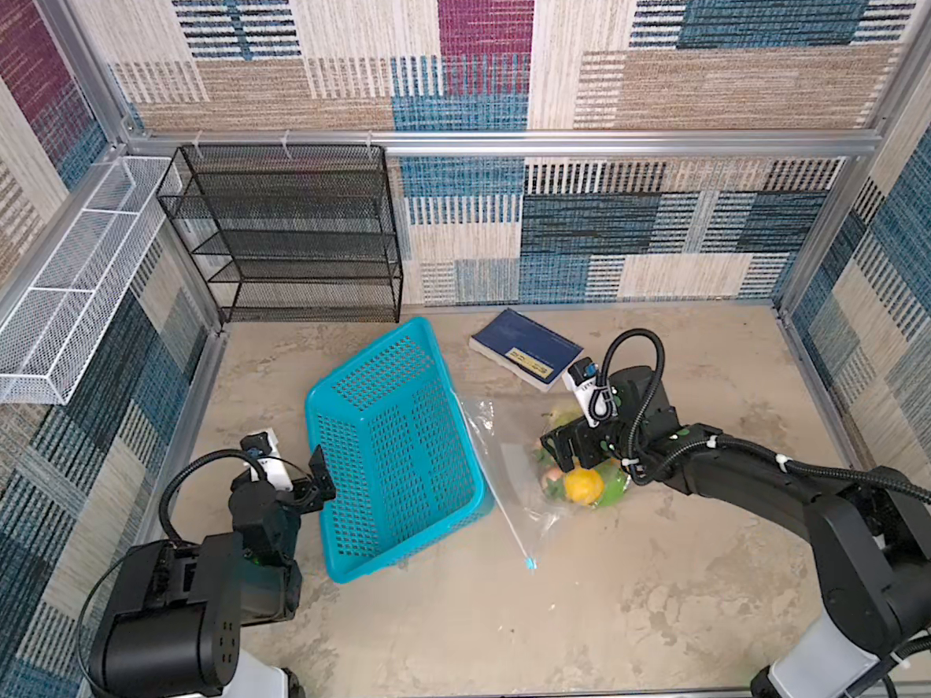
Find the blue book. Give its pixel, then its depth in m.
(526, 348), 1.145 m
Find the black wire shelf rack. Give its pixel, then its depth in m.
(277, 234), 1.118 m
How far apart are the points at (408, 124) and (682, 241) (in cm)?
56.5
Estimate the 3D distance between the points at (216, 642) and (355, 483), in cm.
50.5
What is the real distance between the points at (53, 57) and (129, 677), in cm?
81.1
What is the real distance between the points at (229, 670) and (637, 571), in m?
0.598
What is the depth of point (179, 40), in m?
0.839
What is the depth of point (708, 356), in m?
1.165
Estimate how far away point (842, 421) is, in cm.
109.2
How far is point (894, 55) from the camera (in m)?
0.879
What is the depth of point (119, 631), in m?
0.458
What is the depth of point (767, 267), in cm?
120.7
